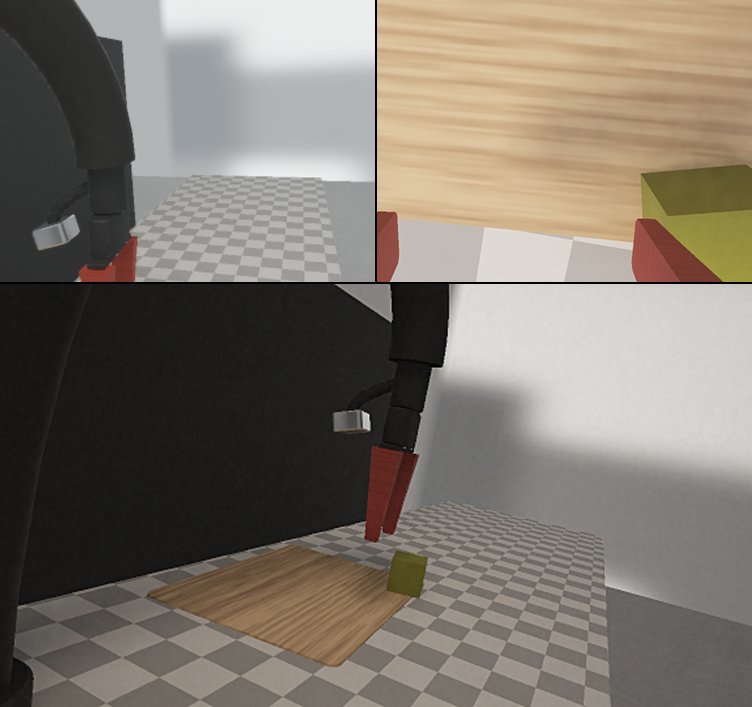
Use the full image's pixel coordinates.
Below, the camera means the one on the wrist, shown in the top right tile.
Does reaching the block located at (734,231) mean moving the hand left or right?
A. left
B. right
B.

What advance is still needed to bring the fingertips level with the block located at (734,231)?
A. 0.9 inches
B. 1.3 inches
B.

